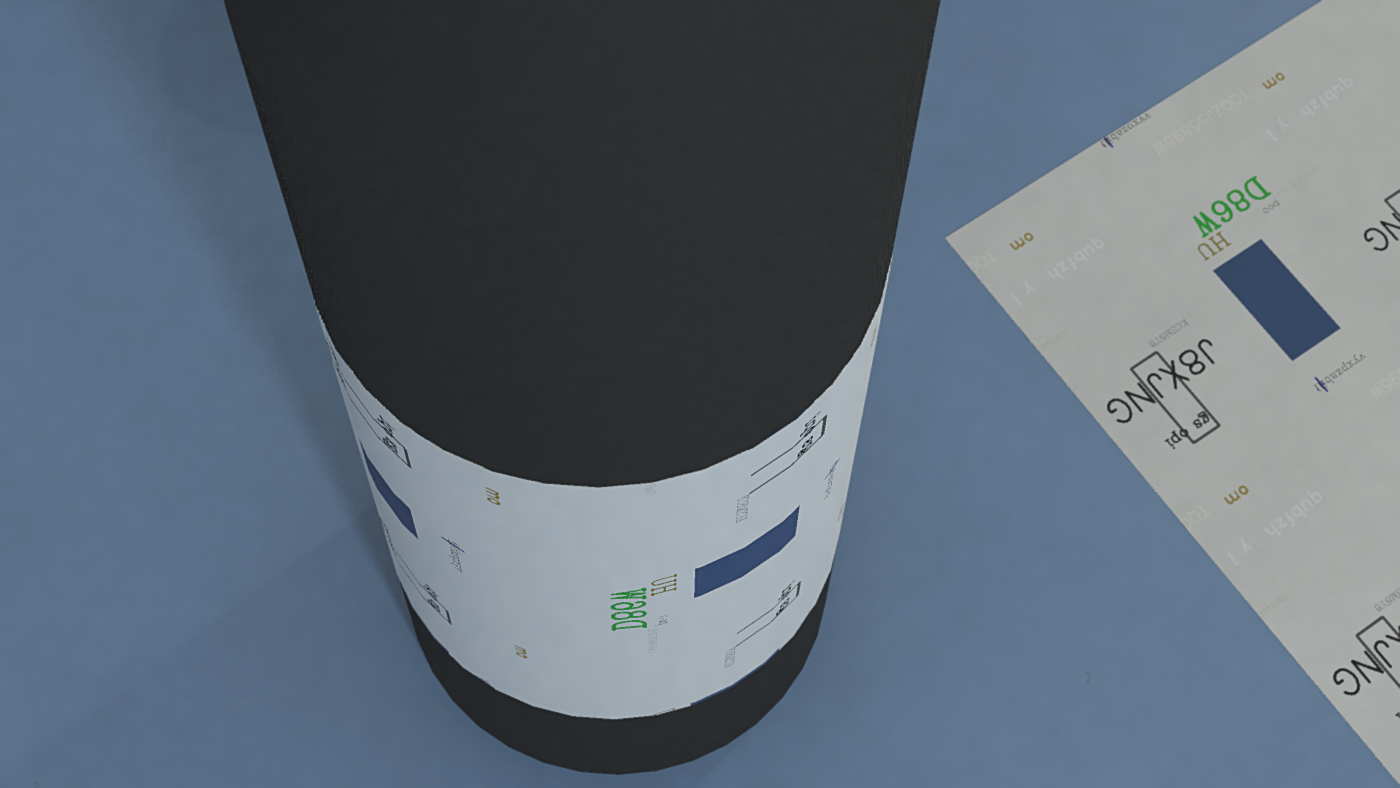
Input: How far does pixel <292, 487> lie from the point of view of this shot?
Output: I'd say 49.8 centimeters.
Input: Between pixel <237, 124> and pixel <751, 699>, what's closest to the camera?
Output: Looks like pixel <751, 699>.
Input: distance camera pixel <467, 617>
Output: It's 40.6 centimeters away.
Input: Now determine: pixel <67, 42> or pixel <826, 589>, which is farther from the camera?
Output: The farther one is pixel <67, 42>.
Input: Checking: how far is pixel <826, 589> from pixel <237, 124>?
Output: Somewhere around 18.0 centimeters.
Input: Estimate the distance between the camera and pixel <1111, 425>.
Output: Estimated at 50.6 centimeters.
